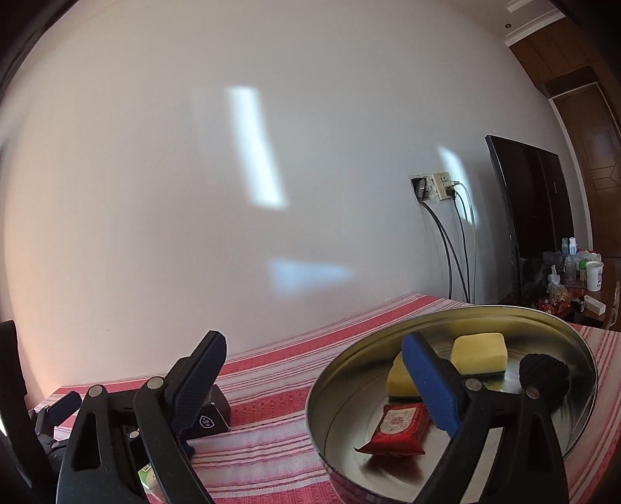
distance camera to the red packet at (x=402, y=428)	14.8 centimetres
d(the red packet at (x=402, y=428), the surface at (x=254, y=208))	47.2 centimetres
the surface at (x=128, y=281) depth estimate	42.6 centimetres
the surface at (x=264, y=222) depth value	49.9 centimetres
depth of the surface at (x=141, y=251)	43.2 centimetres
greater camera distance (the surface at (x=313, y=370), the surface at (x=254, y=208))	the surface at (x=254, y=208)
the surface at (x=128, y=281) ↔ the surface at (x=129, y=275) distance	1.5 centimetres
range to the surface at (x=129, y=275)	42.6 centimetres
